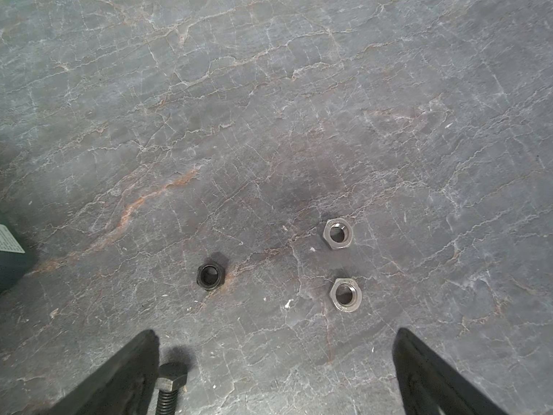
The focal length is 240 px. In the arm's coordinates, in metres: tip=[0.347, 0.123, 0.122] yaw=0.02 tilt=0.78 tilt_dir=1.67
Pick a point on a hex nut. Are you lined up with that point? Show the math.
Hex nut: at (338, 230)
Where the gripper would land if lowered vertically: (283, 317)
Error right in the image: about 0.049 m
Error up in the image: about 0.067 m
Image right, in the arm's axes = (cos(yaw), sin(yaw)) = (cos(0.02), sin(0.02)) = (1.000, 0.020)
Image up, in the arm's axes = (-sin(yaw), cos(yaw)) = (-0.020, 1.000)
Move = error right * image right + error up * image up = 0.049 * (1.000, 0.020) + 0.067 * (-0.020, 1.000) = (0.048, 0.068) m
Goal = tip + move = (0.347, 0.123) + (0.048, 0.068) = (0.395, 0.191) m
Length of the move = sqrt(0.048^2 + 0.068^2) = 0.083 m
Lined up (within 0.02 m)? 0.083 >= 0.02, so no
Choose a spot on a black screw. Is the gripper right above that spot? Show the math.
Black screw: at (171, 378)
Where the gripper would land if lowered vertically: (283, 317)
Error right in the image: about -0.080 m
Error up in the image: about -0.035 m
Image right, in the arm's axes = (cos(yaw), sin(yaw)) = (cos(0.02), sin(0.02)) = (1.000, 0.020)
Image up, in the arm's axes = (-sin(yaw), cos(yaw)) = (-0.020, 1.000)
Move = error right * image right + error up * image up = -0.080 * (1.000, 0.020) + (-0.035) * (-0.020, 1.000) = (-0.079, -0.037) m
Goal = tip + move = (0.347, 0.123) + (-0.079, -0.037) = (0.268, 0.086) m
Length of the move = sqrt((-0.079)^2 + (-0.037)^2) = 0.087 m
Lined up (within 0.02 m)? 0.087 >= 0.02, so no
